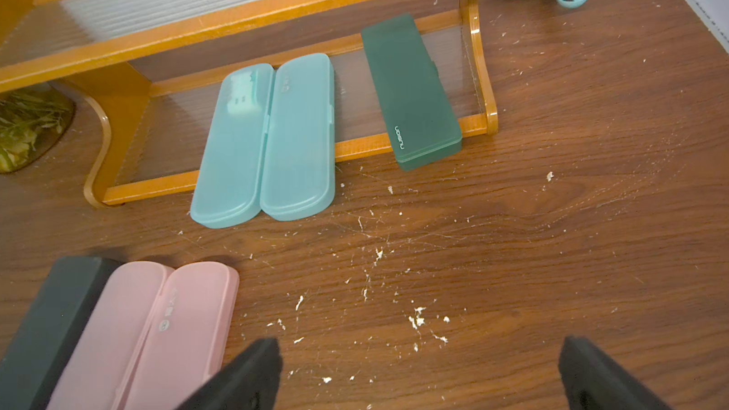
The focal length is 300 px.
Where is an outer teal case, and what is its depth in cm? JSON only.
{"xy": [226, 203], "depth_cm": 32.7}
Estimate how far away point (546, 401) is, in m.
0.234
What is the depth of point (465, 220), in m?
0.311
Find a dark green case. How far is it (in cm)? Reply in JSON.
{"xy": [422, 124], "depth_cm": 31.7}
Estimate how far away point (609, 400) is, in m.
0.071
